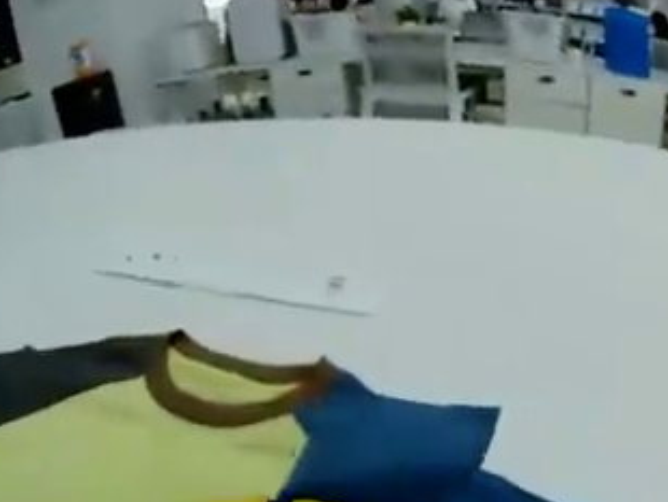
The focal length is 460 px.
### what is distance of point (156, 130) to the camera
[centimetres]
102.1 centimetres.

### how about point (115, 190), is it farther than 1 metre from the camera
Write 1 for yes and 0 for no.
0

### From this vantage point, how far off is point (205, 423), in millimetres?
247 millimetres.

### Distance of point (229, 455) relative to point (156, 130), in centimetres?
96.8 centimetres.

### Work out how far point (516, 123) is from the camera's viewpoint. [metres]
1.959 metres.

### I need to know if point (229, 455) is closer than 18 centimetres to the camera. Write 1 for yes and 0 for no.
0

